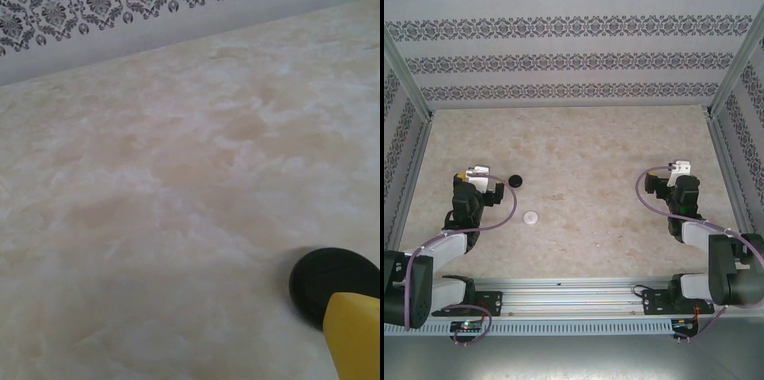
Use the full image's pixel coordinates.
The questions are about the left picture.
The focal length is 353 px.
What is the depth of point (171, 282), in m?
0.229
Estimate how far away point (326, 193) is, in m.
0.248
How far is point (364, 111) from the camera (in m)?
0.296
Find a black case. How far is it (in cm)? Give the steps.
Location: (338, 281)
Edge pixels: (291, 296), (377, 266)
Apparent span = √((377 − 291)² + (296 − 266)²) = 91 px
Actual span ≈ 5.0 cm
Depth = focal length × actual span / apparent span = 353 × 5.0 / 91 = 19.4 cm
